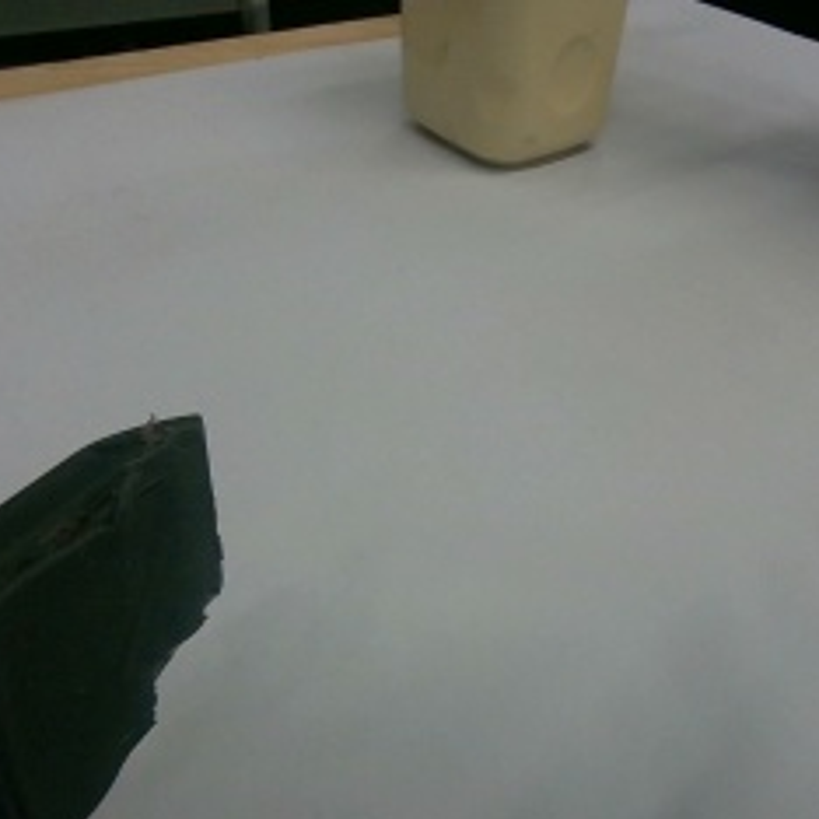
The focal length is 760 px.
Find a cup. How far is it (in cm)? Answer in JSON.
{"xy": [512, 78], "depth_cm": 32.3}
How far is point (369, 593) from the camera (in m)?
0.179
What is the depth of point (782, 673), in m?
0.175
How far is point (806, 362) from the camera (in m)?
0.269
